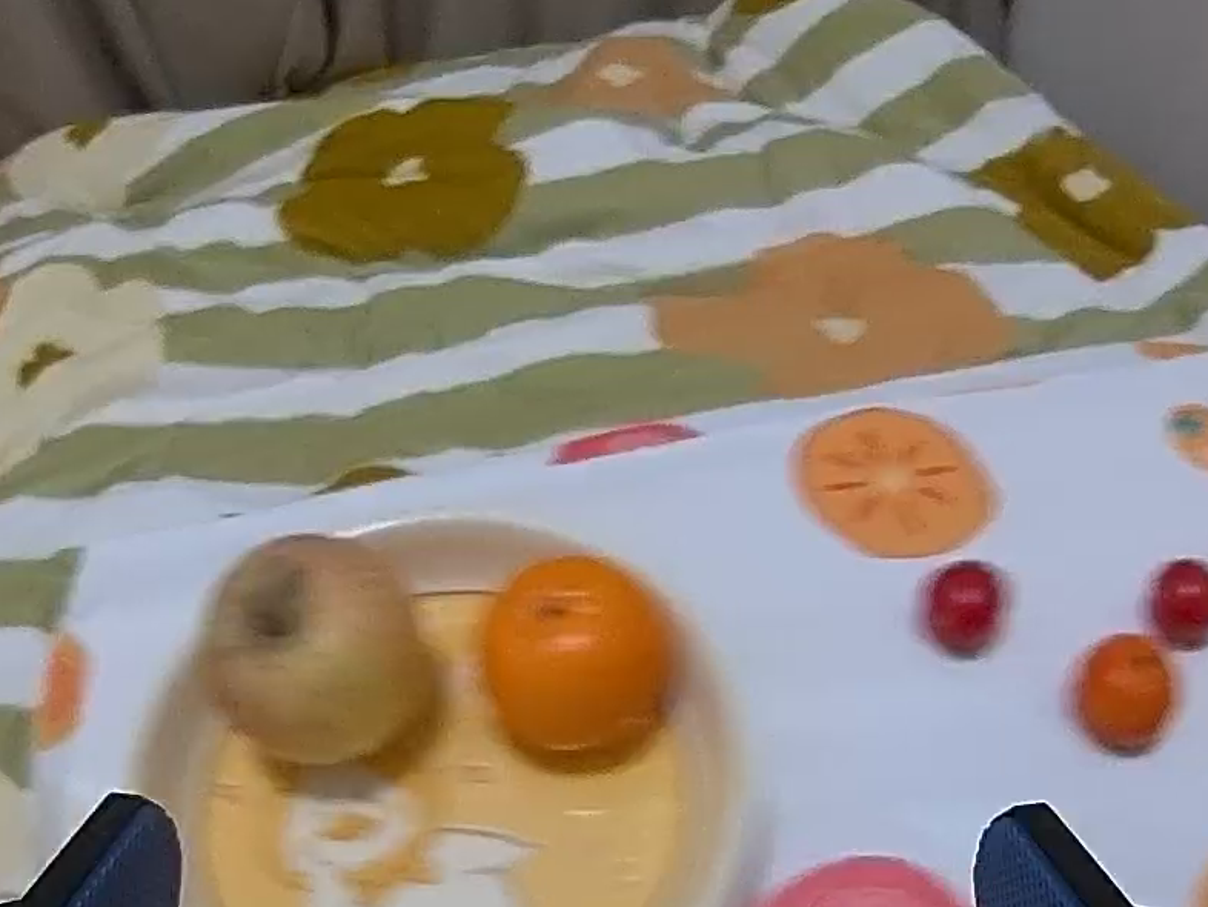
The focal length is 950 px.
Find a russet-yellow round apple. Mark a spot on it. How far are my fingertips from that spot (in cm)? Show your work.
Where the fingertips would meet: pixel (578, 782), depth ~ 13.1 cm
Russet-yellow round apple: pixel (318, 647), depth ~ 26.2 cm
Forward = object depth - fingertip depth = 26.2 - 13.1 = 13.1 cm
Right of the fingertips ~ -7.4 cm
Down from the fingertips ~ -0.3 cm
Distance = sqrt(forward**2 + right**2 + down**2) = sqrt(13.1**2 + (-7.4)**2 + (-0.3)**2) = 15.0 cm
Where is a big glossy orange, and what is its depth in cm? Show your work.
Location: (578, 654)
Edges: (480, 661), (680, 661)
Size in the image = 680 - 480 = 200 px
Actual size ~ 6.0 cm
Depth = focal length * actual size / size in the image = 950 * 6.0 / 200 = 28.5 cm
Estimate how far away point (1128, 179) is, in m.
0.800
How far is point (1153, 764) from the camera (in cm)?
27.7
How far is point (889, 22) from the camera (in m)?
0.961
